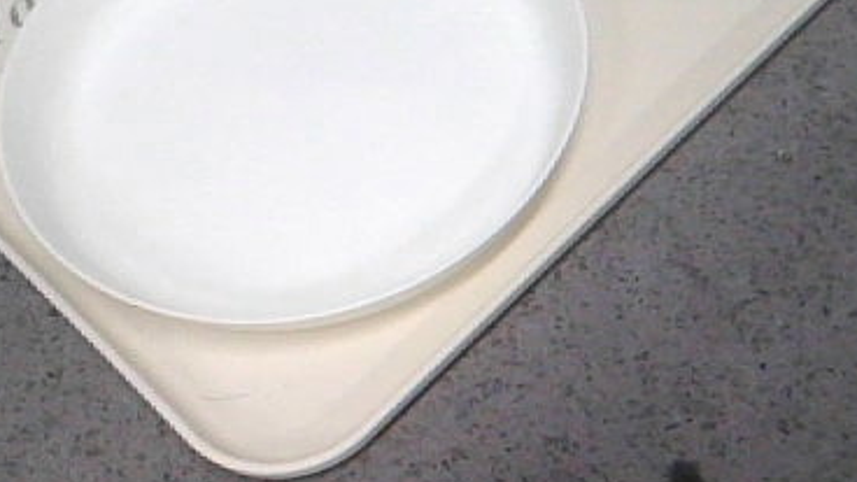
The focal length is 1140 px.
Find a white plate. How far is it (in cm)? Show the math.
Position in the image: (299, 87)
Opposite edges: (2, 164), (583, 19)
Size in the image = √((583 - 2)² + (164 - 19)²) = 599 px
Actual size ≈ 18.3 cm
Depth = focal length × actual size / size in the image = 1140 × 18.3 / 599 = 34.8 cm
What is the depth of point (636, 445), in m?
0.302
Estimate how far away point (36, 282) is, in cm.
33.8
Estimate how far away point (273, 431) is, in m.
0.315
